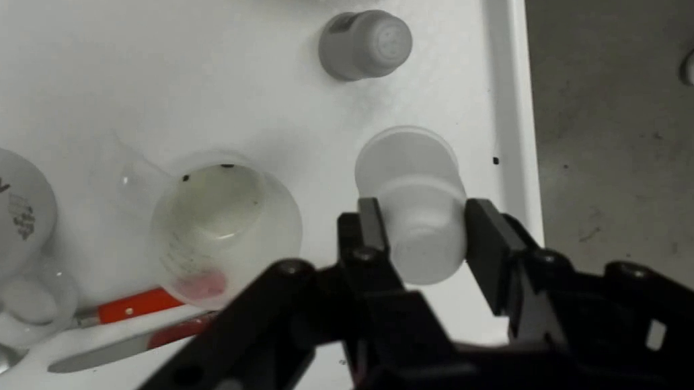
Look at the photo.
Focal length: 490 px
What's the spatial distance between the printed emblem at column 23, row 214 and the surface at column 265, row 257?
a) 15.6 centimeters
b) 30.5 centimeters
a)
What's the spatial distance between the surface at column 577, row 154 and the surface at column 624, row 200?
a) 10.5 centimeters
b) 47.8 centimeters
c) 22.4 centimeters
c)
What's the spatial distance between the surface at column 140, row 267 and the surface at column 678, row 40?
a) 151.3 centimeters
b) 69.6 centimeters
a)
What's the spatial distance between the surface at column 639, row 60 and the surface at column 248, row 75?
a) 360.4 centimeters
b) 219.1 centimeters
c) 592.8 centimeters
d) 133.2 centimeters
d)
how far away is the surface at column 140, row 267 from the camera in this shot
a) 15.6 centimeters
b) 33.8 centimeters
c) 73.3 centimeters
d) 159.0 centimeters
b)
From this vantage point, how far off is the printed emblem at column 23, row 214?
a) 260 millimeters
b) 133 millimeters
a)
